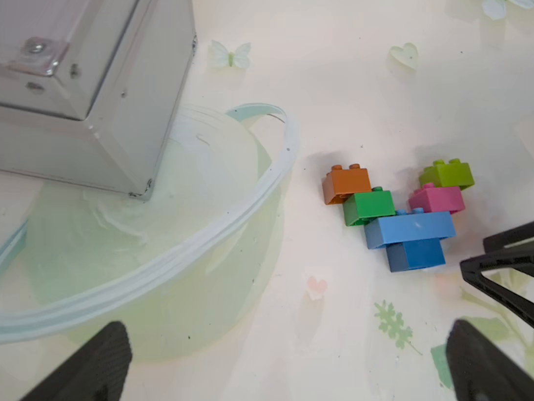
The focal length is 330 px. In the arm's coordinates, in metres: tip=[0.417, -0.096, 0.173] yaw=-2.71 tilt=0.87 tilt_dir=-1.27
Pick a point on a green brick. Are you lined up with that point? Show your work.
Green brick: at (445, 173)
Where the gripper would land if lowered vertically: (257, 315)
Offset right in the image ≈ 0.166 m
Offset up in the image ≈ 0.110 m
Image right, in the arm's axes = (cos(yaw), sin(yaw)) = (cos(-2.71), sin(-2.71)) = (-0.908, -0.418)
Image up, in the arm's axes = (-sin(yaw), cos(yaw)) = (0.418, -0.908)
Move = offset right × image right + offset up × image up = 0.166 × (-0.908, -0.418) + 0.110 × (0.418, -0.908) = (-0.105, -0.169) m
New position = tip + move = (0.417, -0.096) + (-0.105, -0.169) = (0.312, -0.265) m
Length of the move = √((-0.105)² + (-0.169)²) = 0.199 m
Lined up (within 0.02 m)? 0.199 ≥ 0.02, so no
